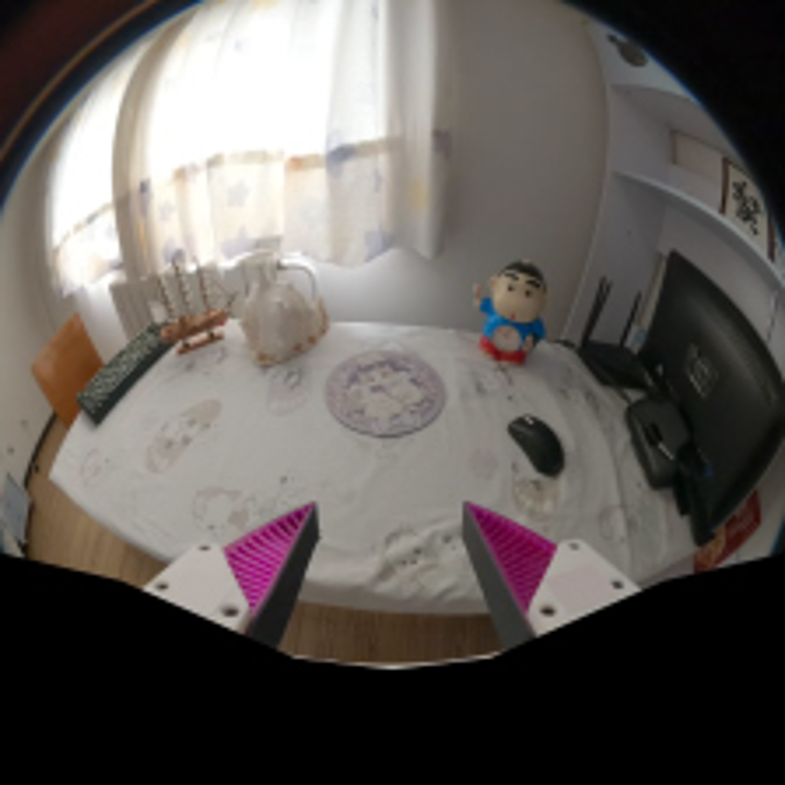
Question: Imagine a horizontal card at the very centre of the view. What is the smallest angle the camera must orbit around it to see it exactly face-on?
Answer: 45 deg.

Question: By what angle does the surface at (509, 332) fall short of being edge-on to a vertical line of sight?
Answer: 2 deg.

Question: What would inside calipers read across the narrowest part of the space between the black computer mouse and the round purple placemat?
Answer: 4.9 in.

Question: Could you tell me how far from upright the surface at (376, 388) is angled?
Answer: 90 deg.

